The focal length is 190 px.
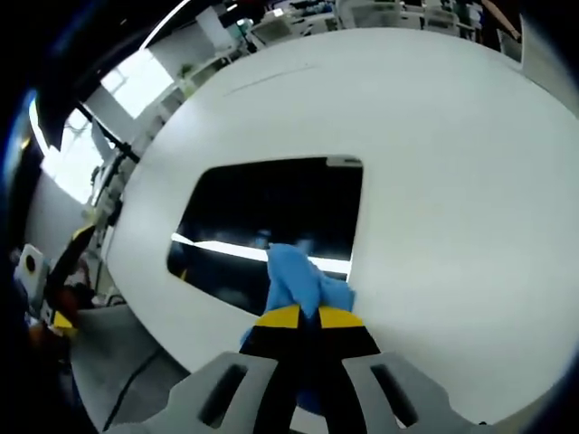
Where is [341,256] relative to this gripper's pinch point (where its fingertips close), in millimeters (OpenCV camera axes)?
(19, -30, 9)

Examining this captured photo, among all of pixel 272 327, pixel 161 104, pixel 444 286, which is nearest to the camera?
pixel 272 327

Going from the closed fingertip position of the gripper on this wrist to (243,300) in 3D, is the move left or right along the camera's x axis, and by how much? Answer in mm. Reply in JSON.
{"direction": "left", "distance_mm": 60}

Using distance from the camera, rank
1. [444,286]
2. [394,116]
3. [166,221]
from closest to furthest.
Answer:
[444,286], [394,116], [166,221]

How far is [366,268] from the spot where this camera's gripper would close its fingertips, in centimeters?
4.3

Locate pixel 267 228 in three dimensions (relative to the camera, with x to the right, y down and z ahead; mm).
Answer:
(-30, 6, 171)

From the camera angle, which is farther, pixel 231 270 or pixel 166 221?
pixel 166 221

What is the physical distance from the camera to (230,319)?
0.150 meters

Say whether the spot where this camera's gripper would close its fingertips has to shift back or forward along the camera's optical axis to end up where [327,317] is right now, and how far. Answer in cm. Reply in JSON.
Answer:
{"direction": "back", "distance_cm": 3.8}

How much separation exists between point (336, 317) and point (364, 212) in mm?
89

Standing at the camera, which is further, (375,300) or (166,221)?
(166,221)

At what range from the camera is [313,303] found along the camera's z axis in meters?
0.100

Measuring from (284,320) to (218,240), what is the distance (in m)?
0.132

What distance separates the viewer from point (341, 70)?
0.285 metres

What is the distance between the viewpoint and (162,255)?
0.223 meters

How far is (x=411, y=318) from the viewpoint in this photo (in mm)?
104

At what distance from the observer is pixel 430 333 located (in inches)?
3.69

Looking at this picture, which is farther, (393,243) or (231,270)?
(231,270)

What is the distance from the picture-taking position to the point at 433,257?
11.6cm

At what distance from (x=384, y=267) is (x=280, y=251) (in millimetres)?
76

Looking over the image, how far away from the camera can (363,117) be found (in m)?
0.200

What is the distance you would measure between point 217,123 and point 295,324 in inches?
15.98

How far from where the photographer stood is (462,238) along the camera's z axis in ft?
0.363

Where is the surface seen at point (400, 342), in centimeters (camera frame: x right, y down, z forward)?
(7.0, 8.4, 10.0)

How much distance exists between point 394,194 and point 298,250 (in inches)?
3.70

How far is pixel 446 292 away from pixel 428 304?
0.056 ft

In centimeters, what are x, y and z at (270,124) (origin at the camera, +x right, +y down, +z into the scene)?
(-4.4, -14.6, 25.7)
